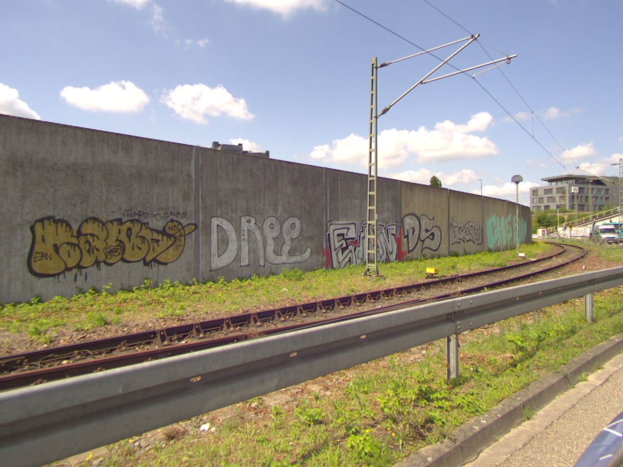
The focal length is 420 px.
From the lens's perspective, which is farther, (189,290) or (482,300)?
(189,290)

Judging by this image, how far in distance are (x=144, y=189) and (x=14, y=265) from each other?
3.53m

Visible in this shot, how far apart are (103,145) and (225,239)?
448 cm

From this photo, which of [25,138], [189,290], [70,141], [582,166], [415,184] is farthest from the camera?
[582,166]

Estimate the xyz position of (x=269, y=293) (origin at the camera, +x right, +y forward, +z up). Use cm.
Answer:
(-104, 1019, -141)

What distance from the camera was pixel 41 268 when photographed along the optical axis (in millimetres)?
9209

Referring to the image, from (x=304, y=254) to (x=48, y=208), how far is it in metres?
8.83

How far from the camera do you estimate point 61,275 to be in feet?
31.2

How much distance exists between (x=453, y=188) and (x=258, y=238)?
1567cm

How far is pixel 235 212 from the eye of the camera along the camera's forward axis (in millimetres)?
13336

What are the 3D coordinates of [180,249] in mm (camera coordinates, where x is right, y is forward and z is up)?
(-3809, 11830, -445)

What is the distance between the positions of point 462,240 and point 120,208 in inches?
878

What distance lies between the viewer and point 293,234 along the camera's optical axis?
15.3 metres

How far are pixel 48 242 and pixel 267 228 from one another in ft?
22.5

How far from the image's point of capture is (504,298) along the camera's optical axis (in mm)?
10745

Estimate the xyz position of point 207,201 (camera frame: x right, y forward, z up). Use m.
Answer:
(-3.20, 12.54, 0.95)

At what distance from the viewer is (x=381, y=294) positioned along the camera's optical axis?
10.7m

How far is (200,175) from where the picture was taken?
40.4ft

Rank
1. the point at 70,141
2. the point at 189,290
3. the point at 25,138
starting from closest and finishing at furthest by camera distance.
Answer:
1. the point at 25,138
2. the point at 70,141
3. the point at 189,290

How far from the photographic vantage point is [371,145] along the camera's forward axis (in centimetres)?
1507

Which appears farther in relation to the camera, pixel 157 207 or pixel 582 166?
pixel 582 166

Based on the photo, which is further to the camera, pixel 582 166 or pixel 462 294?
pixel 582 166

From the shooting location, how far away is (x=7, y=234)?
8.71 metres
